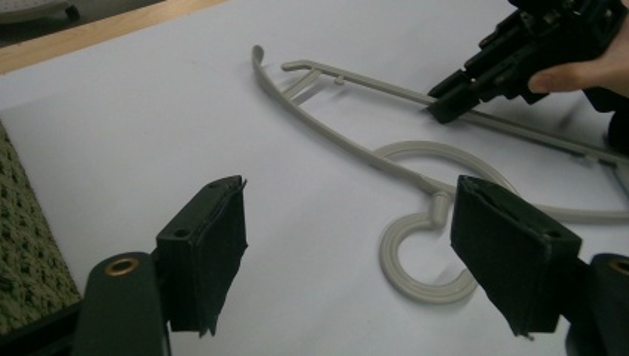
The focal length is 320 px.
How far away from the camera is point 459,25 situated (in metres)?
0.419

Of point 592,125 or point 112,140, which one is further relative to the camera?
point 592,125

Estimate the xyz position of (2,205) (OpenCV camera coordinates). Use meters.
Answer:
(-0.173, 0.015, 0.177)

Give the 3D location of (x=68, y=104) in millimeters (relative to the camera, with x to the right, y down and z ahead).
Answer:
(-226, -67, 293)

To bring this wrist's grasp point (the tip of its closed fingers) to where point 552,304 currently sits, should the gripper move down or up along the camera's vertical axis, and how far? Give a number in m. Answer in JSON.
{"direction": "down", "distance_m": 0.020}

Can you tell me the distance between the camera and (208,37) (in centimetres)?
37.3

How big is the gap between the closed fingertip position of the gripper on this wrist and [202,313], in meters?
0.059

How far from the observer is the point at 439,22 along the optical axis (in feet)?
1.385

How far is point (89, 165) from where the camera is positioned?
0.252 metres

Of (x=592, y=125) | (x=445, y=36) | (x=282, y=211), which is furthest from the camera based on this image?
(x=445, y=36)

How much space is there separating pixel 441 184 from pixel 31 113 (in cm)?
35.8

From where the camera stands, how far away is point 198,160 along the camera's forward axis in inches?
10.27

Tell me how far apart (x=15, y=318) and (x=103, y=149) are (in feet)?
0.560

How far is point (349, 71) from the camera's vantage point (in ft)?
1.135

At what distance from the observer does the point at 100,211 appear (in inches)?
8.97

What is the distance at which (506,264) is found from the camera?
77 millimetres

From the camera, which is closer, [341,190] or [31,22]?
[341,190]

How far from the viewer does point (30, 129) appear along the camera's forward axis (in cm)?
27.2

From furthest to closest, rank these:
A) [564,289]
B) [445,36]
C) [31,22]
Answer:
1. [31,22]
2. [445,36]
3. [564,289]

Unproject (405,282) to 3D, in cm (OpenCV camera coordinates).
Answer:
(5.8, 6.7, 20.7)

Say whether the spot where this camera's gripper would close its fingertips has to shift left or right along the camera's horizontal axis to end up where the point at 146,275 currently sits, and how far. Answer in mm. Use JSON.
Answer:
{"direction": "left", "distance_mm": 43}

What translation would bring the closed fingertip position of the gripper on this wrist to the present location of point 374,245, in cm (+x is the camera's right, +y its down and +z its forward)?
(3.1, 3.9, 10.9)

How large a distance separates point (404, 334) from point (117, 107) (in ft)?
0.985

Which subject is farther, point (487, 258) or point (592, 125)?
point (592, 125)

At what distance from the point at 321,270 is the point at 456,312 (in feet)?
0.285

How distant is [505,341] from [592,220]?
0.129 metres

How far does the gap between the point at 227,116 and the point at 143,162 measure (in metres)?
0.082
